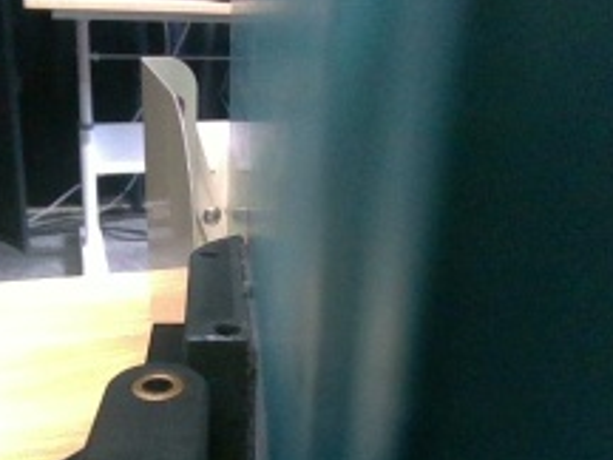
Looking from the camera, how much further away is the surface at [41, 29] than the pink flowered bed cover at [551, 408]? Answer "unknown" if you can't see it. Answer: unknown
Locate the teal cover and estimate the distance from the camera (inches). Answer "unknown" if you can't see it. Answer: [523, 271], 1.7 inches
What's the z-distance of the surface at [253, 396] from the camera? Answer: Roughly 3.5 inches from the viewpoint.
